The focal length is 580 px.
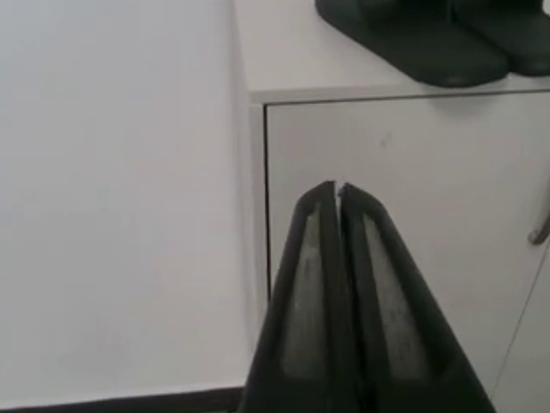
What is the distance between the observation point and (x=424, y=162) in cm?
35.9

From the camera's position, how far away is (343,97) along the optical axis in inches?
12.73

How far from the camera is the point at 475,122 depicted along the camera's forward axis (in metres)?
0.346

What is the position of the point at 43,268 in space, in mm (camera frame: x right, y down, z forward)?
(-277, 74, 687)

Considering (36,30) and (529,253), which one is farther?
(36,30)

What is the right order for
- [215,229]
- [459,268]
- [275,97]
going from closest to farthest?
[275,97] → [459,268] → [215,229]

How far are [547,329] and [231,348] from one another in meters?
0.452

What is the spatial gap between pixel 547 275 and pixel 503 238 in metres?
0.064

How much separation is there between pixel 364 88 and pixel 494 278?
0.681 ft

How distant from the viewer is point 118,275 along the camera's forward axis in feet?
2.318

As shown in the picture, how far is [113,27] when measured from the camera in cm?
54.1

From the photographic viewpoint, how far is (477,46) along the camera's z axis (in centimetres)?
33.7

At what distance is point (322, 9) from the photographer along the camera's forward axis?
1.295ft

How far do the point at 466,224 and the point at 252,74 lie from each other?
0.609 ft

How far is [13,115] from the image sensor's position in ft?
1.889

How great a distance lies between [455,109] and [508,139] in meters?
0.047

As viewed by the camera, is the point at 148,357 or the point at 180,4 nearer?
the point at 180,4

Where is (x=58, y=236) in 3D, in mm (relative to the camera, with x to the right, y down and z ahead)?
(-248, 34, 663)

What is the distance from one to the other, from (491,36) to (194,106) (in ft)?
1.065

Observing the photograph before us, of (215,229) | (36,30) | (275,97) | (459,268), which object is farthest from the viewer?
(215,229)

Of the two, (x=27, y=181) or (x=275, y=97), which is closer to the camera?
(x=275, y=97)

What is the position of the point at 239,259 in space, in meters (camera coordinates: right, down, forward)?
(-0.043, 0.065, 0.711)

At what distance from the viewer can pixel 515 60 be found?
33.0cm
